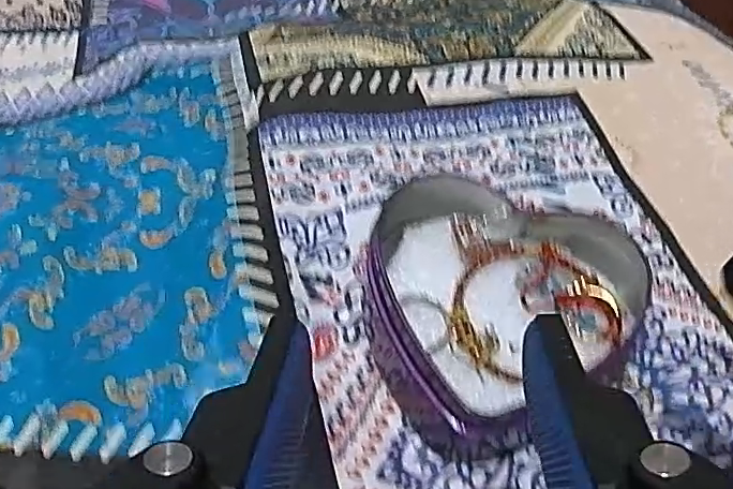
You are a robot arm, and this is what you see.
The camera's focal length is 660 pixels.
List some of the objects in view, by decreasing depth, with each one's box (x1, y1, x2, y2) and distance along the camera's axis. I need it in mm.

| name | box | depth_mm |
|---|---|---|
| gold bracelet | [450, 244, 530, 384] | 205 |
| purple heart-shaped box | [365, 176, 652, 459] | 193 |

